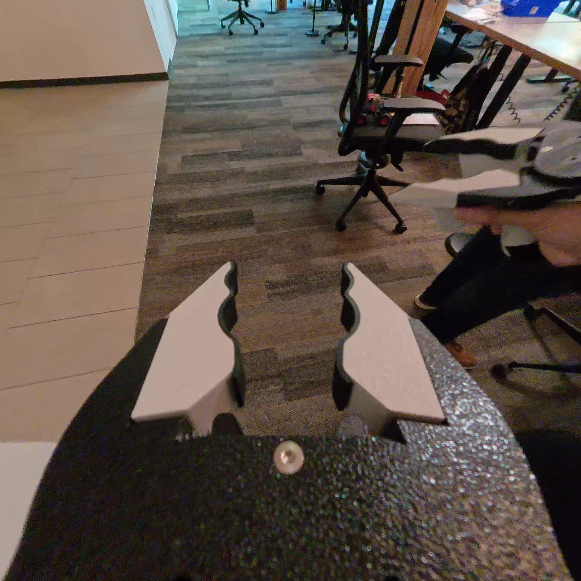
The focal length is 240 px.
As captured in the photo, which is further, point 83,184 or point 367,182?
point 83,184

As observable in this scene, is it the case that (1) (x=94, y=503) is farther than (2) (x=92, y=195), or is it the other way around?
(2) (x=92, y=195)

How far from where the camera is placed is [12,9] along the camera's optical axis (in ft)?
7.380

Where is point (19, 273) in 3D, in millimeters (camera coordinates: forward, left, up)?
(1387, 1542, 96)

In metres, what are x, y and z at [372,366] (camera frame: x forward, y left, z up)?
(0.074, -0.025, -0.023)

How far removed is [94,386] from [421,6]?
8.188 ft

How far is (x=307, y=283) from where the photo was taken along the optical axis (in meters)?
1.393

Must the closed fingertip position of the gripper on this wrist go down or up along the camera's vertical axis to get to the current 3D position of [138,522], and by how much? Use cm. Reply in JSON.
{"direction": "down", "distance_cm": 5.4}

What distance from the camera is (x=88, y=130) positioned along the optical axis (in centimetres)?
222.2

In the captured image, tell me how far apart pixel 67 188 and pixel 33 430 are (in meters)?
1.648

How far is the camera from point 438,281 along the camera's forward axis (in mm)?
1159

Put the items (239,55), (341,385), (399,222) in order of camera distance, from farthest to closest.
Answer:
(239,55), (399,222), (341,385)

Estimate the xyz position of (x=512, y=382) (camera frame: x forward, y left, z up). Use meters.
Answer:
(1.124, -1.023, -0.423)

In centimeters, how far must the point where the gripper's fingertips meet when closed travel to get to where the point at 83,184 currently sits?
240.0

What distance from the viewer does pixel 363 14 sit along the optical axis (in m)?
0.857

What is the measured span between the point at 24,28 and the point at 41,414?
3.663 meters

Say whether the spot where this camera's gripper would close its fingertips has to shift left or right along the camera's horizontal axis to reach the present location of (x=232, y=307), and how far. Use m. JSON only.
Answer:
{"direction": "left", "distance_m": 0.024}

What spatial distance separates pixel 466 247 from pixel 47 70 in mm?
4301

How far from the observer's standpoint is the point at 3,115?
235.2 cm

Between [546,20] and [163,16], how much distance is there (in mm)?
3962

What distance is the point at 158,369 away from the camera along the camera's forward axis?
7.3cm

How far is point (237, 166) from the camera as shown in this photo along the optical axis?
1972mm

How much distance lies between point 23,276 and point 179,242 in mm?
853

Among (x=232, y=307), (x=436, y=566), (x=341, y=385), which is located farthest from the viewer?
(x=232, y=307)

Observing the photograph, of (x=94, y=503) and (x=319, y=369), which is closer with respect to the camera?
(x=94, y=503)

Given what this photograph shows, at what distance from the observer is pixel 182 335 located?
0.085 meters

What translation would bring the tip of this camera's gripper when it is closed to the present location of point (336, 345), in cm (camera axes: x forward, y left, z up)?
(105.4, -22.7, -28.6)
